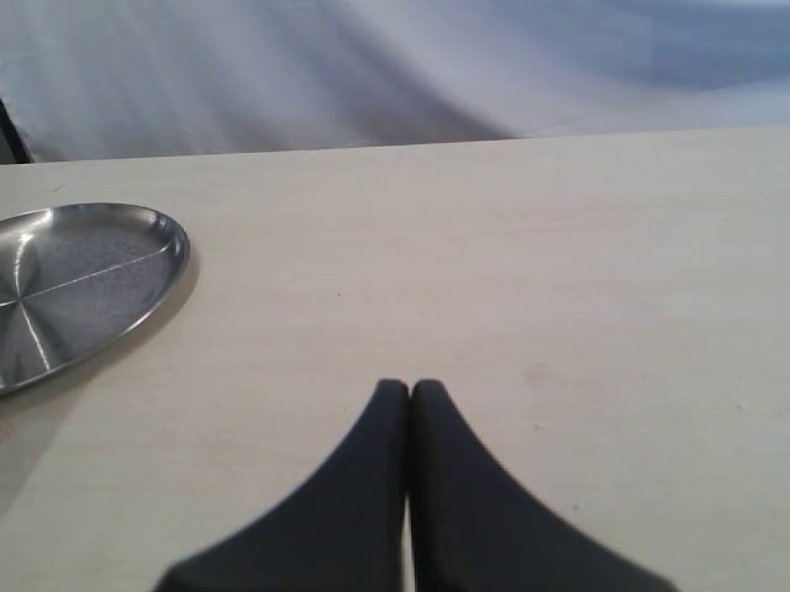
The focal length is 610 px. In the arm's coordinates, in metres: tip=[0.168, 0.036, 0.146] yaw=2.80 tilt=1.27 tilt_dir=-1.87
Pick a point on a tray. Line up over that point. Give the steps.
Tray: pixel (74, 284)
Going straight down, the gripper lands: below the picture
Offset right in the picture: about -0.253 m
Offset up in the picture: about 0.278 m
Picture right, in the arm's axes = (cos(yaw), sin(yaw)) = (cos(2.80), sin(2.80)) = (-0.942, 0.335)
Picture up, in the arm's axes = (-sin(yaw), cos(yaw)) = (-0.335, -0.942)
Move = offset right * picture right + offset up * picture up = -0.253 * (-0.942, 0.335) + 0.278 * (-0.335, -0.942) = (0.145, -0.347) m
New position = tip + move = (0.168, 0.036) + (0.145, -0.347) = (0.313, -0.311) m
Length of the move = sqrt(0.145^2 + (-0.347)^2) = 0.376 m
Lined up to begin with (within 0.02 m)? 0.376 >= 0.02, so no
